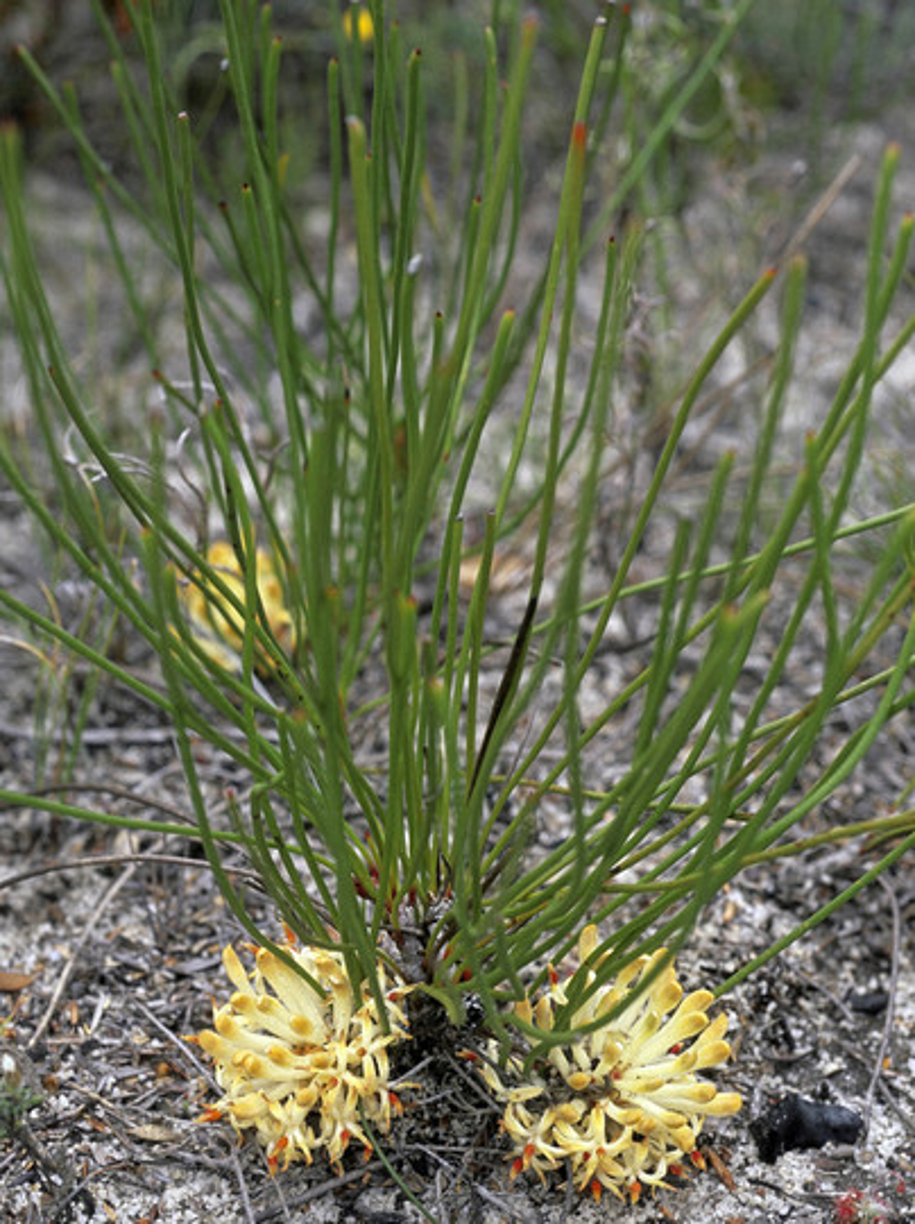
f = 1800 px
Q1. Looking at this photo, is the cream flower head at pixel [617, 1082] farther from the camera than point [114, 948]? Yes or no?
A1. no

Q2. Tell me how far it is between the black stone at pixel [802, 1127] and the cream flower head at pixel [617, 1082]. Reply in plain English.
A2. Between the black stone at pixel [802, 1127] and the cream flower head at pixel [617, 1082], the distance is 53 mm.

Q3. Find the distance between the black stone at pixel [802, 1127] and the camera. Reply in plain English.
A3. The black stone at pixel [802, 1127] lies at roughly 367 mm from the camera.

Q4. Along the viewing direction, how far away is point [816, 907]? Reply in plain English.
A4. Measured from the camera, point [816, 907] is 425 mm away.

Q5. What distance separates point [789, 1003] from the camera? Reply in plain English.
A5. In this image, the depth of point [789, 1003] is roughly 399 mm.

